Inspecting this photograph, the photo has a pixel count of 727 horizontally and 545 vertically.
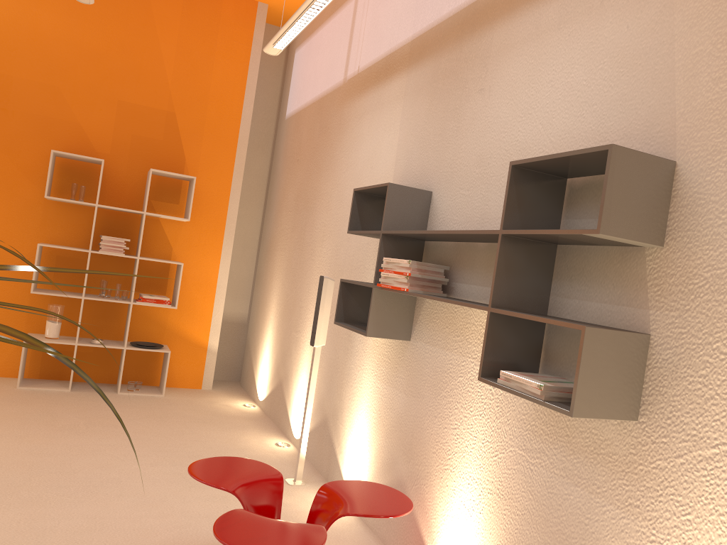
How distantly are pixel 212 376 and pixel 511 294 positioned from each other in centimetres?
454

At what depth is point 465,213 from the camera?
2.95m

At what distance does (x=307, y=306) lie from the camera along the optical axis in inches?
193

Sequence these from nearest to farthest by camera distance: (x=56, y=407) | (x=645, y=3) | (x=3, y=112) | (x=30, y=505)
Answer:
(x=645, y=3)
(x=30, y=505)
(x=56, y=407)
(x=3, y=112)

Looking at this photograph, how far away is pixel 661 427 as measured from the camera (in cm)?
181

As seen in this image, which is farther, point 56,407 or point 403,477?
point 56,407

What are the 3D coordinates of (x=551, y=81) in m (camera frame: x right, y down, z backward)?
(0.74, -0.76, -2.49)

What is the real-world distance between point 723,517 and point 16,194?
5.67 meters

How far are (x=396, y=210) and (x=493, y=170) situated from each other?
0.60m

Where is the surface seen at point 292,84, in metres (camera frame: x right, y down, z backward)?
(-0.72, -1.88, -6.31)

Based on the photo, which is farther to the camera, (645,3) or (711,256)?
(645,3)

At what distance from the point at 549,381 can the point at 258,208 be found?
5.18 metres

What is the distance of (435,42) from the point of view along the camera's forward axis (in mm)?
3483

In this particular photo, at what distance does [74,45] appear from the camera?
558 centimetres

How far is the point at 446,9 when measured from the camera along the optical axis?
342 centimetres

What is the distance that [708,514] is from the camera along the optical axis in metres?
1.64

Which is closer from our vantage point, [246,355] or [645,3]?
[645,3]

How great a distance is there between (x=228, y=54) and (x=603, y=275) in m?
4.99

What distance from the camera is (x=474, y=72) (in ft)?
10.0

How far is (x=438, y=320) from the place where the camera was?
3.05 metres

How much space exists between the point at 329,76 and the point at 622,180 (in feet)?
12.5

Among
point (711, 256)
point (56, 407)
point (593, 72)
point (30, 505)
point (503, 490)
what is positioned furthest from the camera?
point (56, 407)

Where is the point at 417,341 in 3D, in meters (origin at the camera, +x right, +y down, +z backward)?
(0.28, 0.35, -3.21)
